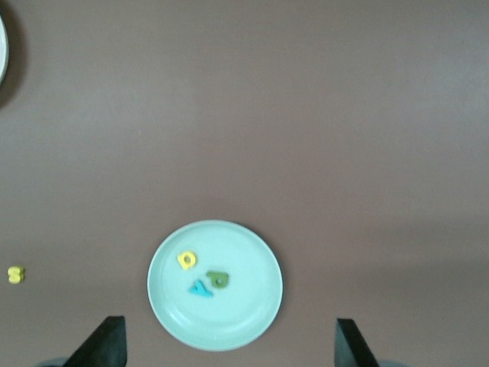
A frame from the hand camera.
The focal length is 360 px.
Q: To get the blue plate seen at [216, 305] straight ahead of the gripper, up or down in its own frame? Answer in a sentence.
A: Move down.
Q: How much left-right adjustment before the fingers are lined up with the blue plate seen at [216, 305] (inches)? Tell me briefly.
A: About 1.9 inches to the left, I think.
